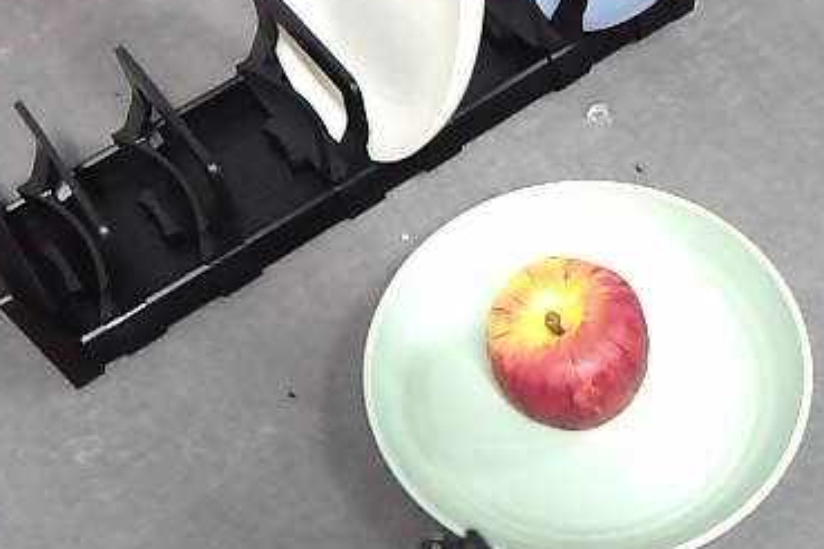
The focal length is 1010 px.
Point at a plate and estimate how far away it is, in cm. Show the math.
Position in the image: (633, 492)
Edges: (365, 376), (811, 376)
Size in the image = 811 − 365 = 446 px
Physical size ≈ 19.9 cm
Depth = focal length × physical size / size in the image = 1010 × 19.9 / 446 = 45.1 cm
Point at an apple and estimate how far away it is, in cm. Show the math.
Position in the image: (568, 342)
Edges: (568, 257), (568, 429)
Size in the image = 429 − 257 = 172 px
Physical size ≈ 7.4 cm
Depth = focal length × physical size / size in the image = 1010 × 7.4 / 172 = 43.5 cm
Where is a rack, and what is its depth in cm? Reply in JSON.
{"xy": [112, 246], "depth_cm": 52.9}
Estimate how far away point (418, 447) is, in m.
0.462
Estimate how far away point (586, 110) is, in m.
0.561
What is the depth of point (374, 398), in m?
0.461
